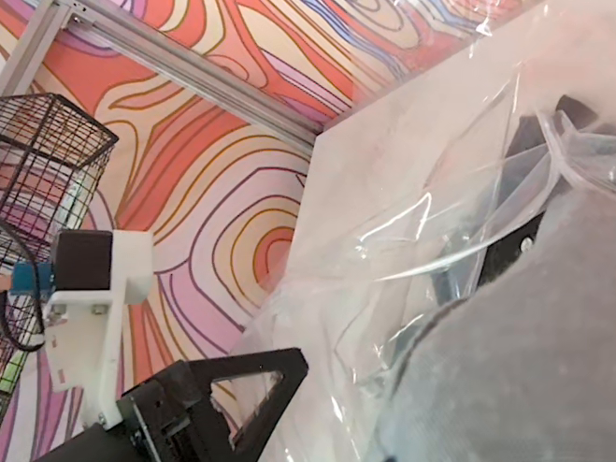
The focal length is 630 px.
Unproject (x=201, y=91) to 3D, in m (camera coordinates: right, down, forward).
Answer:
(-0.144, -0.191, 0.932)

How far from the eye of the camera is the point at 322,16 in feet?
2.57

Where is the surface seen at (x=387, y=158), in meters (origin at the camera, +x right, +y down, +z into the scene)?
(0.101, -0.085, 0.770)

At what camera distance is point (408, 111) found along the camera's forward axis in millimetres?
763

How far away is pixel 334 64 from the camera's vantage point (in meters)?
0.86

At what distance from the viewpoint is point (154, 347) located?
840mm

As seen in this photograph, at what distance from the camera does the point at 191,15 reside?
0.85 m

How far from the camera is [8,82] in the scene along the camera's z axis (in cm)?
79.1

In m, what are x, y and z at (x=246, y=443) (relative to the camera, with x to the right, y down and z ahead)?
(-0.026, 0.097, 0.350)

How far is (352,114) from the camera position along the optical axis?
0.94m

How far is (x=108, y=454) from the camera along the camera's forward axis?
32.1 cm

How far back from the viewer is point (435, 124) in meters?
0.70
